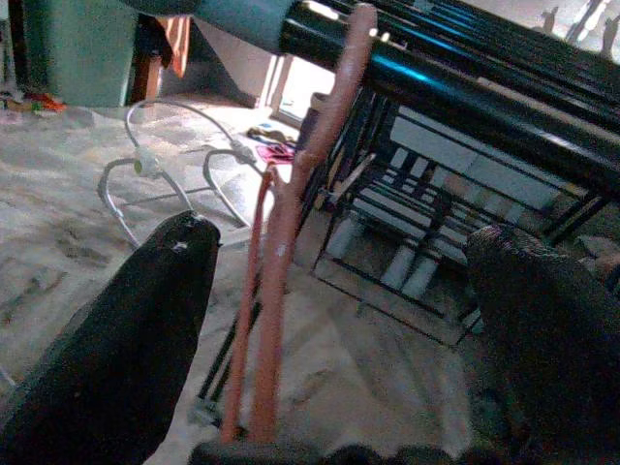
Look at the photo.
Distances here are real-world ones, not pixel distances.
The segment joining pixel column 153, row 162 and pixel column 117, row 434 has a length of 40.9 inches.
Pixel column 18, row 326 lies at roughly 32.4 inches from the camera.
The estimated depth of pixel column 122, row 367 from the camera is 2.4 inches.
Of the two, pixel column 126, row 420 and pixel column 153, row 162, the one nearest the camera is pixel column 126, row 420.
